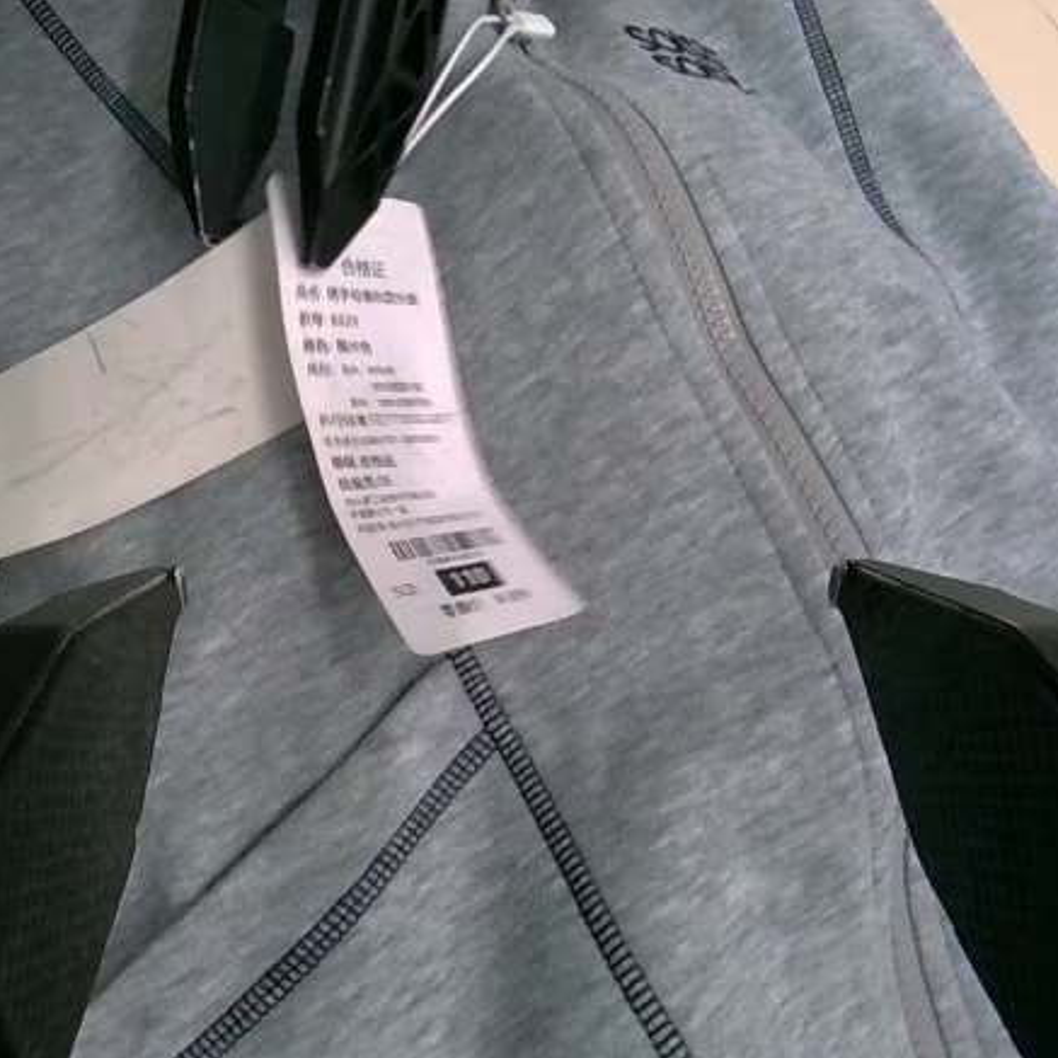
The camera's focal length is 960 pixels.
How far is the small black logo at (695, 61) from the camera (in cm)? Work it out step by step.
Real size ~ 3.7 cm
Edge pixels: (626, 26), (743, 85)
Apparent size = sqrt((743 - 626)**2 + (85 - 26)**2) = 131 px
Depth = focal length * real size / apparent size = 960 * 3.7 / 131 = 27.1 cm
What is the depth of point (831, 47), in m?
0.271
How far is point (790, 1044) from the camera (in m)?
0.180
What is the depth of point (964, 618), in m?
0.079
